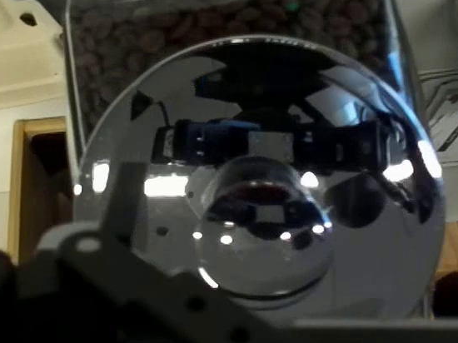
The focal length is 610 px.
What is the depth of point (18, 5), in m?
0.324
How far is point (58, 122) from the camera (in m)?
0.436
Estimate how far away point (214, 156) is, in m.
0.204
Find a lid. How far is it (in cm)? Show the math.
Location: (261, 171)
Edges: (114, 101), (440, 244)
Apparent span = sqrt((440 - 114)^2 + (244 - 101)^2) = 356 px
True span: about 12.2 cm
Depth = focal length * true span / apparent span = 610 * 12.2 / 356 = 20.9 cm
